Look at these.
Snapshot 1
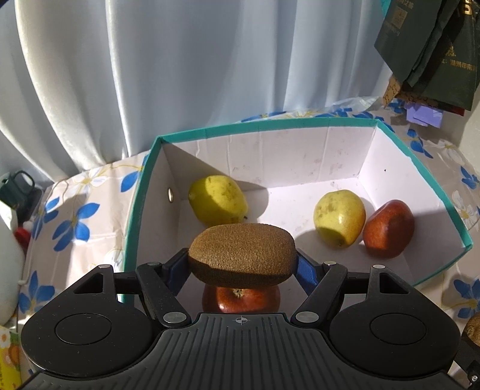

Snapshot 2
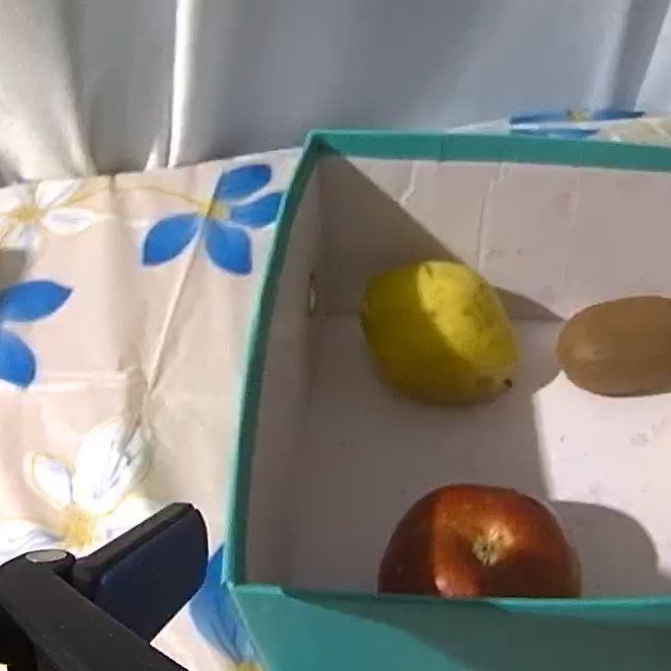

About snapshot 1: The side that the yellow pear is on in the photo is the right.
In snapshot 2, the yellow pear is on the right.
